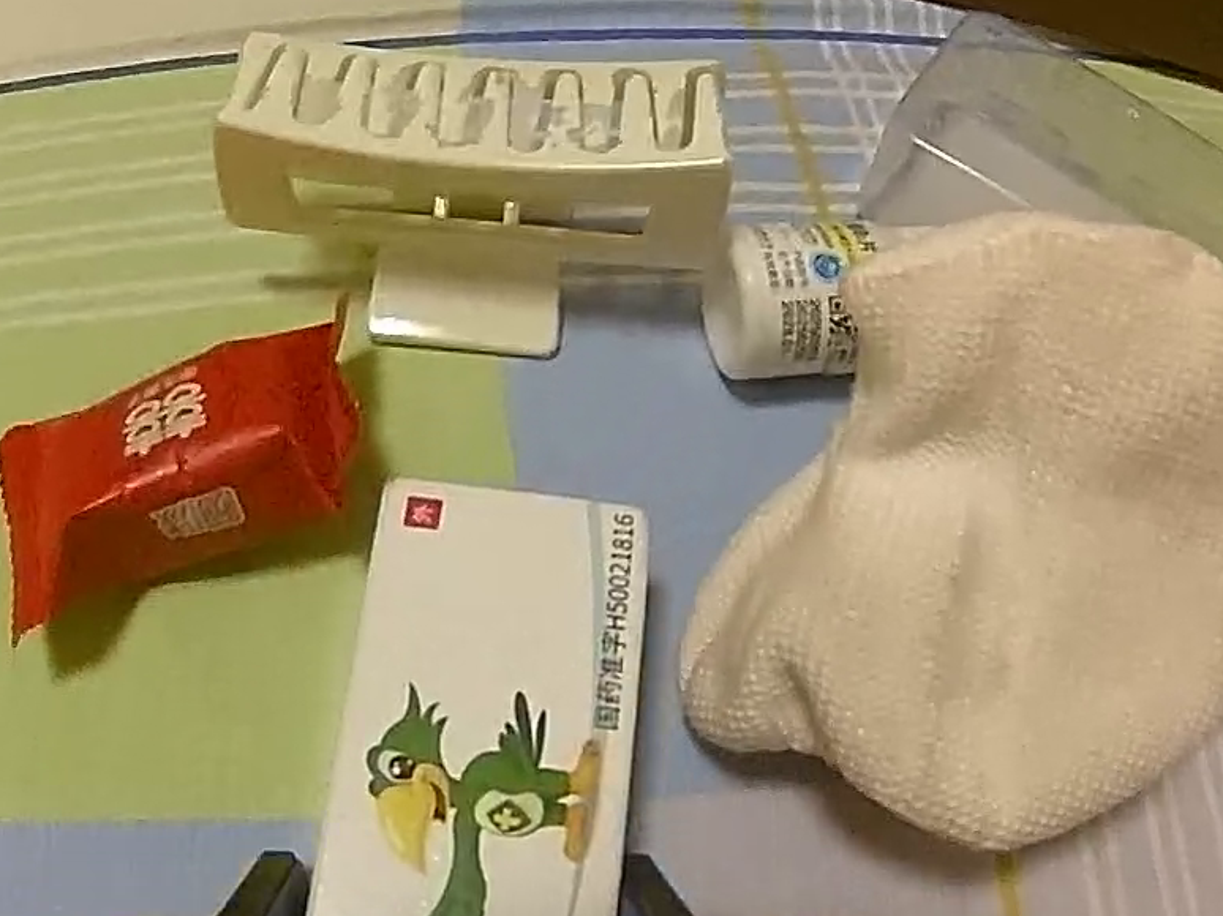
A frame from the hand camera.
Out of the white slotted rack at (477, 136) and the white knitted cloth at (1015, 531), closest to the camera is the white knitted cloth.
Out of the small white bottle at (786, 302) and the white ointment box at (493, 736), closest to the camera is the white ointment box.
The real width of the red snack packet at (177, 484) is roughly 3.2 cm.
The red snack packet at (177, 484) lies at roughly 16.9 cm from the camera.
